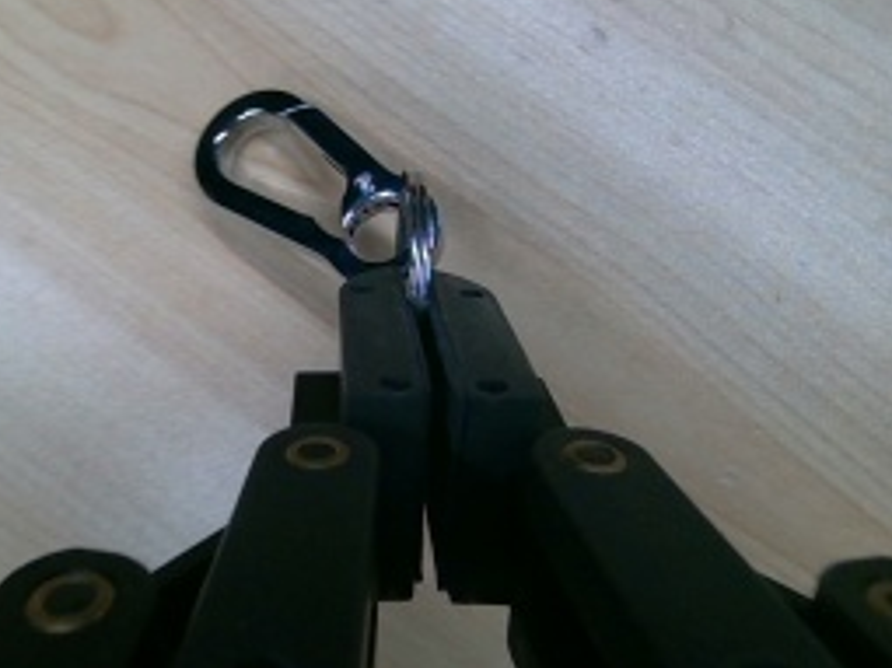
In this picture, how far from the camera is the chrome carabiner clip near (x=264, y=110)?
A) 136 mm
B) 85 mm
A
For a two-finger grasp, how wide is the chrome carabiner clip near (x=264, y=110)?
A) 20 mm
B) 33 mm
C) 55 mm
A
